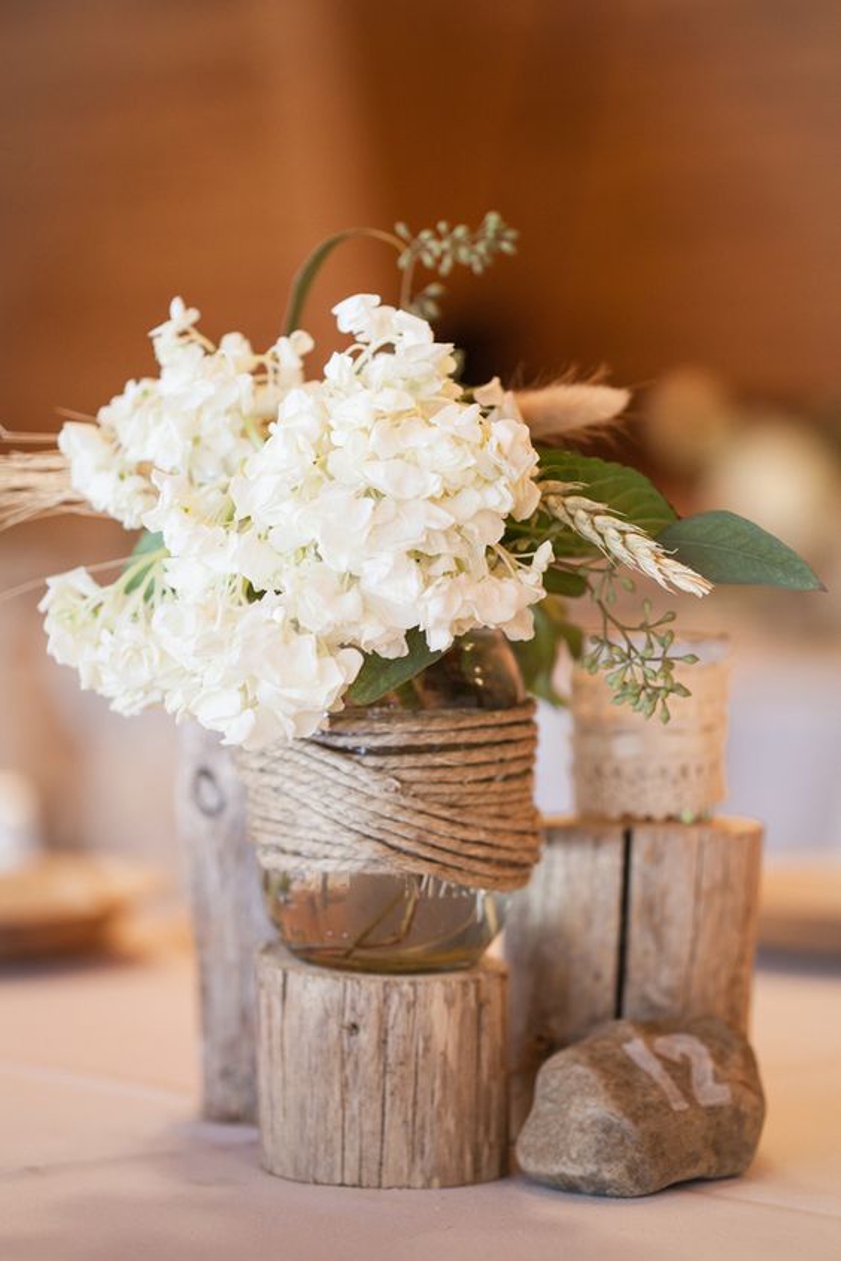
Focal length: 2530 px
Between the surface at 840,947 and the tall driftwood log at 222,923, the one that lies farther from the camera is the surface at 840,947.
Measured from the camera, the wooden log slice at 380,1073 is 776 mm away.
The estimated distance from the gray rock at 643,1108 to the tall driftwood log at 222,923 is 198 mm.
The glass mason jar at 392,896 is at a depth of 772 mm.
The seeded eucalyptus sprig at 635,655 and the wooden log slice at 380,1073 sit about 154 mm from each other.
The distance between the lens and the seeded eucalyptus sprig at 635,655 is 738 mm.
